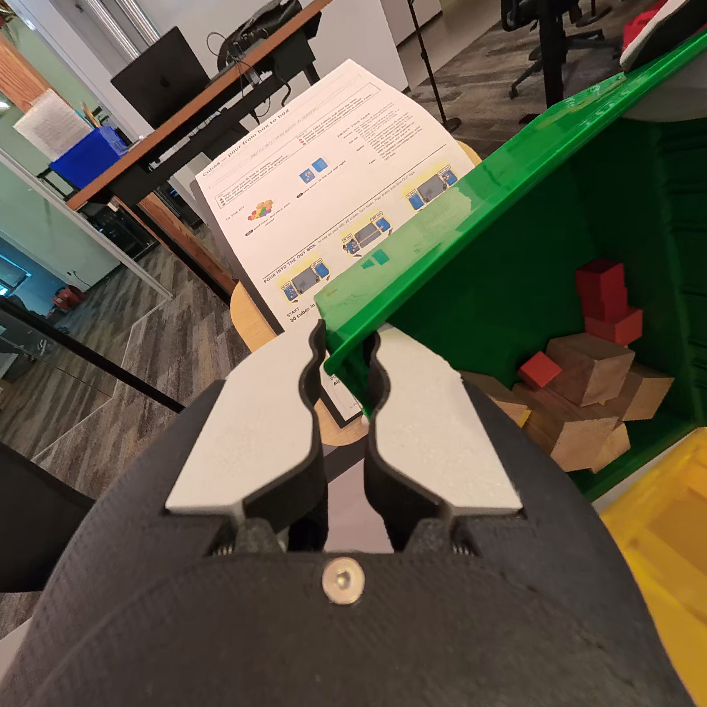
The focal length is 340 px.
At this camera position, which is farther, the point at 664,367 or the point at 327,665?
the point at 664,367

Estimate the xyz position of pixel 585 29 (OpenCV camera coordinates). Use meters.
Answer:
(1.918, -2.685, 2.760)

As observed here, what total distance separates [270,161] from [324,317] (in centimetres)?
38.8

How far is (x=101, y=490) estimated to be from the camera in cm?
214.6

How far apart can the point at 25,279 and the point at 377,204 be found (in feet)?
20.991

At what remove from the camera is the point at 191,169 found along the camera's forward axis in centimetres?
322.9

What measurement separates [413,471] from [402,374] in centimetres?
3.2

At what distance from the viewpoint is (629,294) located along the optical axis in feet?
0.783

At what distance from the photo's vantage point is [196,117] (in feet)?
4.394

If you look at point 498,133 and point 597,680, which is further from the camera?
point 498,133

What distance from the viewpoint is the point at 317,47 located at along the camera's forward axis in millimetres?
3514

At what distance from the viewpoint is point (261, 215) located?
1.359ft

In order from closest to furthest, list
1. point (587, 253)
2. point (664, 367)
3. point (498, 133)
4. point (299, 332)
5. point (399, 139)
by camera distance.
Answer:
point (299, 332), point (587, 253), point (664, 367), point (399, 139), point (498, 133)

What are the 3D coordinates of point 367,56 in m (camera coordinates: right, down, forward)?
(0.152, -3.376, 3.734)

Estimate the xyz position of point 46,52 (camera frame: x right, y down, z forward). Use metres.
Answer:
(-2.456, -2.418, 2.586)

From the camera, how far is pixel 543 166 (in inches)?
4.41

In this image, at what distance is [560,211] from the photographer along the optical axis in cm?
22.0

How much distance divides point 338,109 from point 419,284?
0.447 m

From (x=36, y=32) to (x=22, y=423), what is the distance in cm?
367.1

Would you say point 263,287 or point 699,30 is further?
point 263,287

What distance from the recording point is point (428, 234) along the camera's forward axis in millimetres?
142

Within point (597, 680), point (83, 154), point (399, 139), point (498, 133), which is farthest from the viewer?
point (498, 133)

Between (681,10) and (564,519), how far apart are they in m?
0.193
